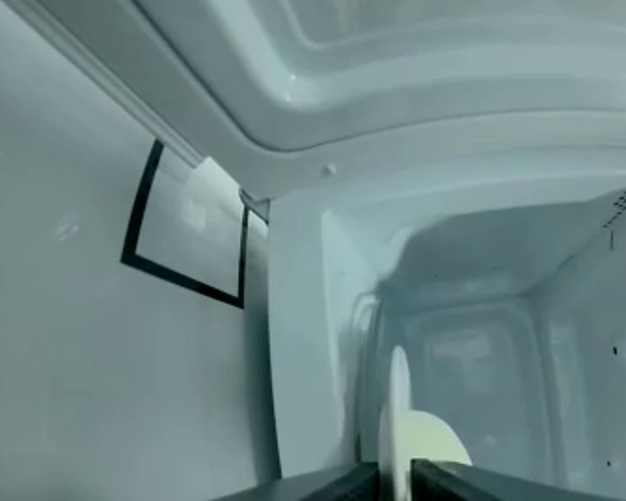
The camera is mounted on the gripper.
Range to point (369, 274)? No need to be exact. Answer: approx. 18 centimetres
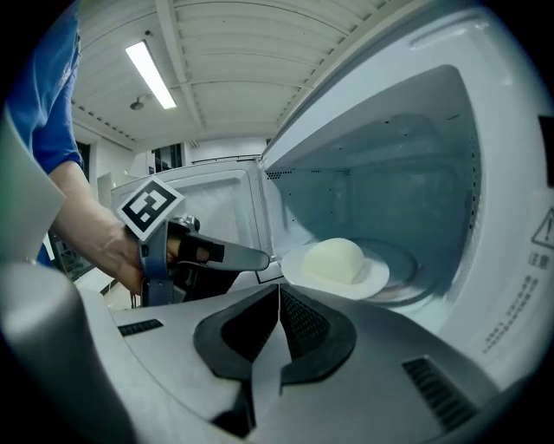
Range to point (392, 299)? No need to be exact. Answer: approx. 10 centimetres
